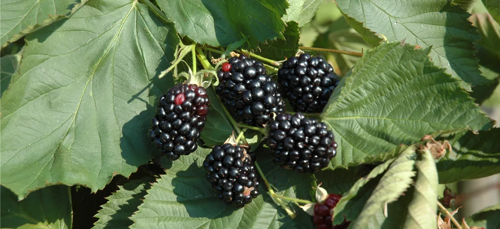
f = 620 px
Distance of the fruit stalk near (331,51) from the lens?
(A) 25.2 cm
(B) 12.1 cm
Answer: (A)
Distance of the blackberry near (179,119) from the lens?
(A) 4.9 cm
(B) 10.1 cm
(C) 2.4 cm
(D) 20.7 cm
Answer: (D)
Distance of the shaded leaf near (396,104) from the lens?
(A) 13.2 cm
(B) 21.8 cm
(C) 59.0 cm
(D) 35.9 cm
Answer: (B)
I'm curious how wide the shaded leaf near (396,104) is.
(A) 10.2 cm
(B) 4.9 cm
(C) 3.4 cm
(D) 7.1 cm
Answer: (B)
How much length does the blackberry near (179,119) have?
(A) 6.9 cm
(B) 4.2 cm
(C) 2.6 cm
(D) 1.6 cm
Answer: (C)
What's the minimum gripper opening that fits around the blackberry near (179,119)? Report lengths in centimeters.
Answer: 1.7 cm
